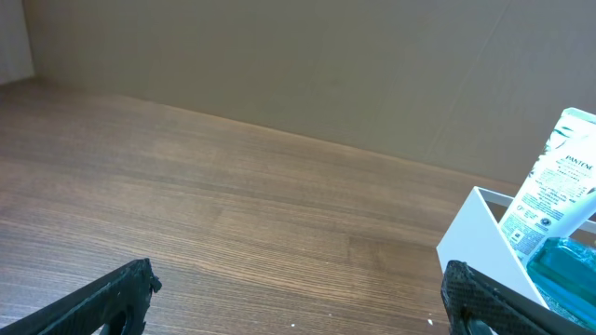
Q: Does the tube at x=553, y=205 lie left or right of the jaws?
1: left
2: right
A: 2
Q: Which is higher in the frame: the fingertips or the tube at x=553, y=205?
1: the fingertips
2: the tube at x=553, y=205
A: 2
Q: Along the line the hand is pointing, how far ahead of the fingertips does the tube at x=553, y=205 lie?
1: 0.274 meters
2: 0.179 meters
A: 2
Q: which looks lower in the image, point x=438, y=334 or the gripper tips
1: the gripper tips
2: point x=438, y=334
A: 2
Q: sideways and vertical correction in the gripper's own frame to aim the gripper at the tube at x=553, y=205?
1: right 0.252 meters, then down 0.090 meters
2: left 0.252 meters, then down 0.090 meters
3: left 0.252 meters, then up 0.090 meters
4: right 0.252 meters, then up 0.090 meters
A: 1
